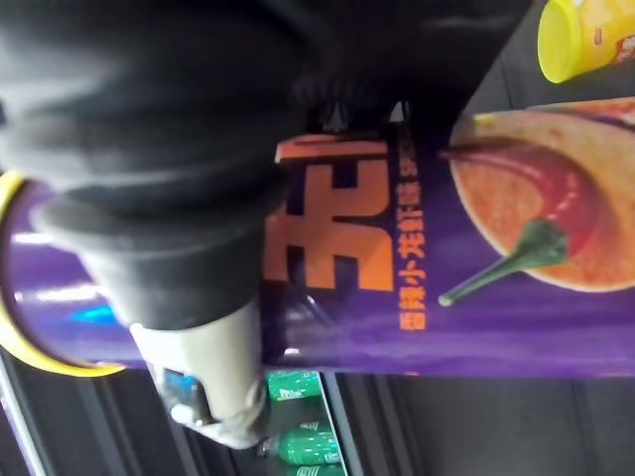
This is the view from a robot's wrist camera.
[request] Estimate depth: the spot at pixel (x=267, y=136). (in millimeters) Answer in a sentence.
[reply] Seen from the camera, the spot at pixel (x=267, y=136) lies at a depth of 54 millimeters.
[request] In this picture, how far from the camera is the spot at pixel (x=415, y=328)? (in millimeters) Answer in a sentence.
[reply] The spot at pixel (x=415, y=328) appears at a camera distance of 76 millimeters.
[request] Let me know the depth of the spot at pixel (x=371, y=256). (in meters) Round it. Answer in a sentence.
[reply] The spot at pixel (x=371, y=256) lies at roughly 0.08 meters from the camera.
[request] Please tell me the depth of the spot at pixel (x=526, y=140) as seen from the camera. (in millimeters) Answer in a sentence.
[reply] Looking through the camera, the spot at pixel (x=526, y=140) is about 76 millimeters away.
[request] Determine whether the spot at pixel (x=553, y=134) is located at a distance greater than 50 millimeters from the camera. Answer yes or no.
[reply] Yes.
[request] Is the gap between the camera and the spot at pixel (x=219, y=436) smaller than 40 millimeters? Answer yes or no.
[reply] No.
